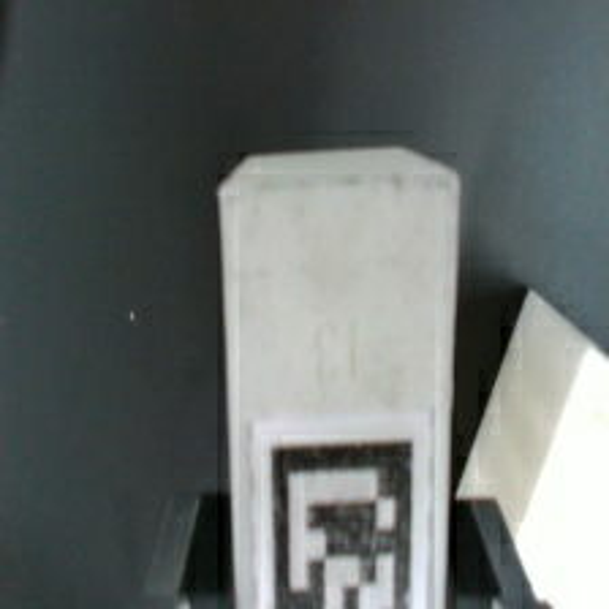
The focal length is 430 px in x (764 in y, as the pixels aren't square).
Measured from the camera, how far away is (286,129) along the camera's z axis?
0.411 feet

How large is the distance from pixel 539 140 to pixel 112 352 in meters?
0.134

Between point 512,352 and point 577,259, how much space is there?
0.082ft

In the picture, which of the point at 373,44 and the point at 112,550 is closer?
the point at 373,44

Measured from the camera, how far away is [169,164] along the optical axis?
12.7cm

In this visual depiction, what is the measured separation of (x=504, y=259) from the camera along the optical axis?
132mm

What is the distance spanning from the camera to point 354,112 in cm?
12.5

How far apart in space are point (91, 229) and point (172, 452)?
1.82 inches

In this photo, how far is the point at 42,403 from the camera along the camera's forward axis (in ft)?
0.450

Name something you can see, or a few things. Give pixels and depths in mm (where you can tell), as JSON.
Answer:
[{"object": "dark worktop", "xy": [110, 246], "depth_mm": 130}, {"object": "black-and-white tag", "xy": [346, 517]}, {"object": "white leg", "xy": [338, 300]}]

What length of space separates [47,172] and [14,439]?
2.01 inches

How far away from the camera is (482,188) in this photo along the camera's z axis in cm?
12.9

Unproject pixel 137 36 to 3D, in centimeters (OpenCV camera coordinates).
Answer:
(-4.8, -4.2, 12.1)

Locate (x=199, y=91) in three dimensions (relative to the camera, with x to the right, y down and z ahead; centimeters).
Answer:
(-3.1, -3.4, 12.4)

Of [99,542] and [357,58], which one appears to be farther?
[99,542]

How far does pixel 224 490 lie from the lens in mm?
142

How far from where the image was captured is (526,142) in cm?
12.7

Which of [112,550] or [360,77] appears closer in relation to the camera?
[360,77]
